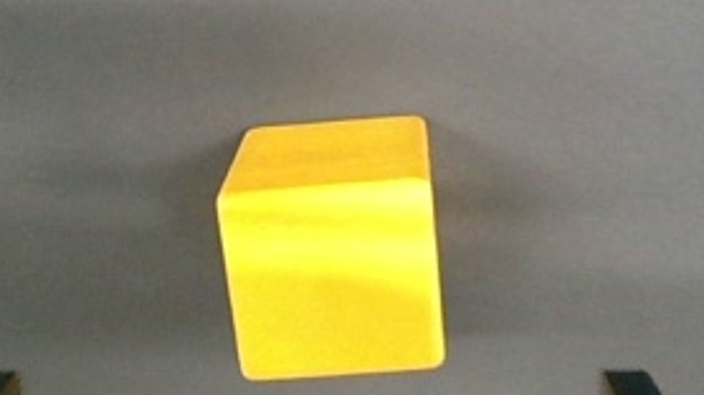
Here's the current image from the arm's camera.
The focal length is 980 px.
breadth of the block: 5.0 cm.
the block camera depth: 22.7 cm.
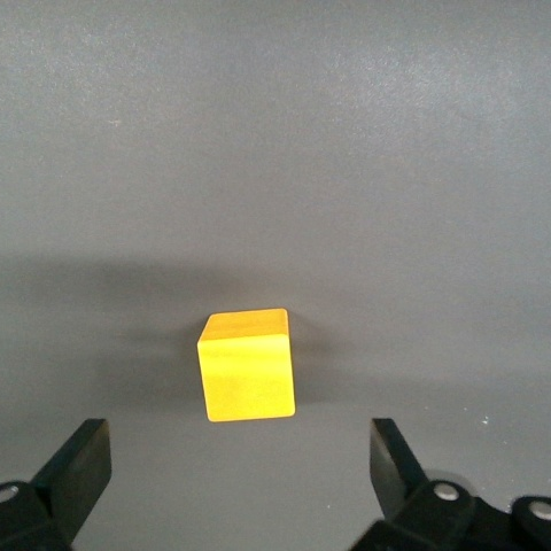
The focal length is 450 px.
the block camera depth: 24.1 cm.
